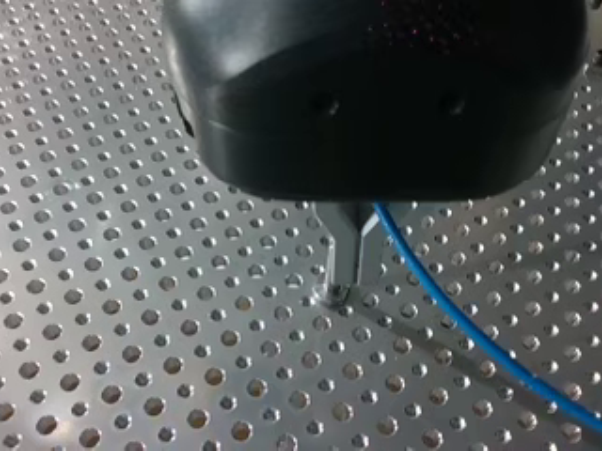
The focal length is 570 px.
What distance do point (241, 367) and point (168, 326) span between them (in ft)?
0.136

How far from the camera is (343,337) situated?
10.82 inches

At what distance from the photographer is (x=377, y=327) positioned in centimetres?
27.9

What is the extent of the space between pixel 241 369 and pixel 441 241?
5.16 inches

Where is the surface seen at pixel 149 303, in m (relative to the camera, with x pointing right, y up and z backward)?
(-0.075, -0.039, -0.282)

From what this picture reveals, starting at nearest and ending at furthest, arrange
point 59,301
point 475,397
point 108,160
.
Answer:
1. point 475,397
2. point 59,301
3. point 108,160

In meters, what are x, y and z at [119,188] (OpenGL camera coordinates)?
(-0.103, 0.021, -0.329)

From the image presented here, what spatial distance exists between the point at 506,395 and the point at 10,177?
287mm

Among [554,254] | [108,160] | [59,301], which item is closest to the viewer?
[59,301]

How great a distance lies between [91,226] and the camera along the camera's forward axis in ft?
1.014

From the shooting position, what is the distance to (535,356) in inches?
10.74

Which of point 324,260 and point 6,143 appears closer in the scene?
point 324,260

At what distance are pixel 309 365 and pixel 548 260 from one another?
0.144m

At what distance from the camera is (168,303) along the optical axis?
283 millimetres

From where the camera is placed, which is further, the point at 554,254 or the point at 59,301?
the point at 554,254

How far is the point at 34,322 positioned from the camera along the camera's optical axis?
274mm

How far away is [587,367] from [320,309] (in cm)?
13.1

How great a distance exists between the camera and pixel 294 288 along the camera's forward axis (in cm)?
29.1

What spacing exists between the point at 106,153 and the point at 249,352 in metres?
0.156

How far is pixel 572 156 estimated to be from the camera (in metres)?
0.359

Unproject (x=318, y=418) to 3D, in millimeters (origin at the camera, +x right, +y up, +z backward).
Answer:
(8, -85, -251)

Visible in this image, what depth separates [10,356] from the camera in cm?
26.3
